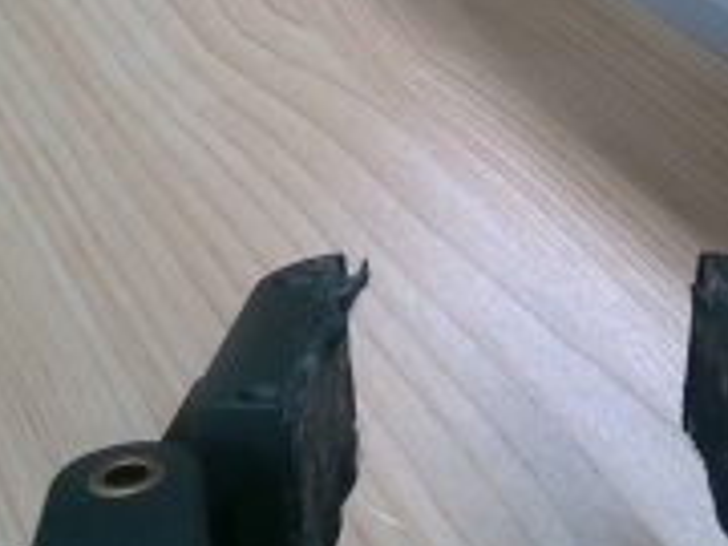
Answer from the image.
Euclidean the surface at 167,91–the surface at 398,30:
56 millimetres
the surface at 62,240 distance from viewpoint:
194 millimetres
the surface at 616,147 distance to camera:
176 millimetres
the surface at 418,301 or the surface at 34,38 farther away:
The surface at 34,38
